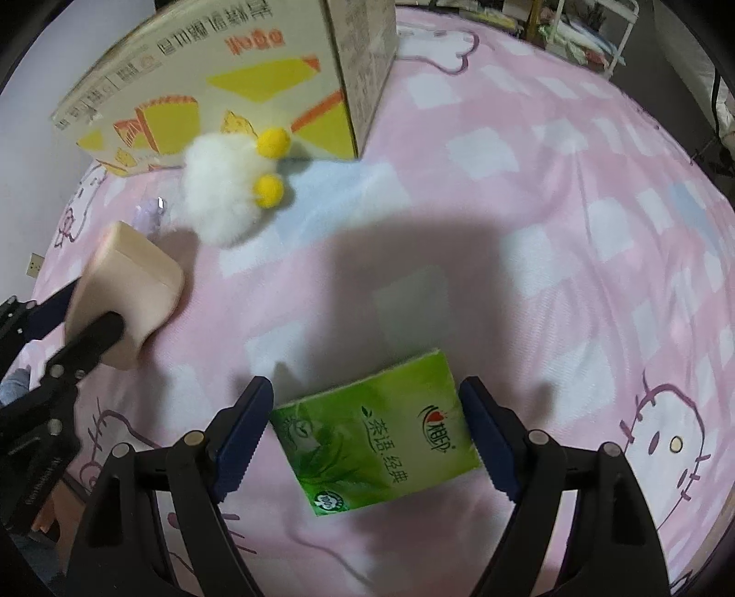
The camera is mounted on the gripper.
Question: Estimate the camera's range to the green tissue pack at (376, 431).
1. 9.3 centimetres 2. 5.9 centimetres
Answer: 1. 9.3 centimetres

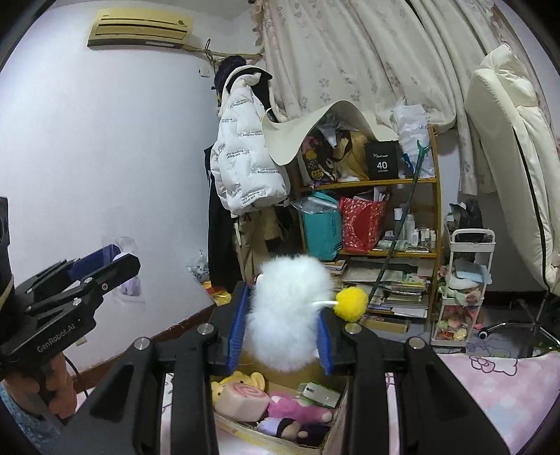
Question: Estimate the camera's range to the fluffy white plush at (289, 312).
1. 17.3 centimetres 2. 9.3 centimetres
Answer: 2. 9.3 centimetres

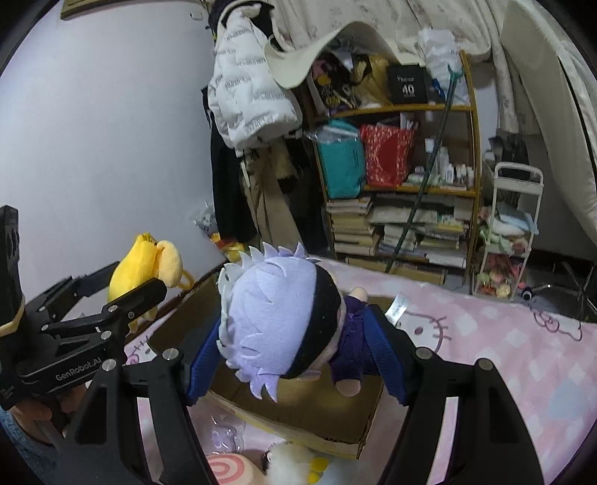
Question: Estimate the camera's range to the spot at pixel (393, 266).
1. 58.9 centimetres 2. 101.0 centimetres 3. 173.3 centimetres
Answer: 2. 101.0 centimetres

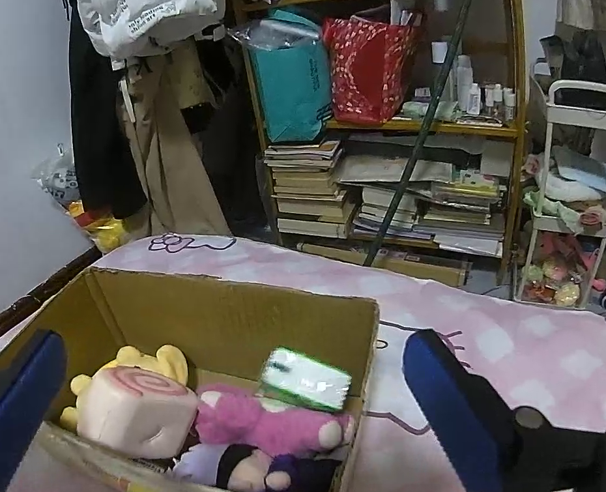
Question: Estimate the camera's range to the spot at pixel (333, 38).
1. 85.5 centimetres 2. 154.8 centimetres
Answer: 1. 85.5 centimetres

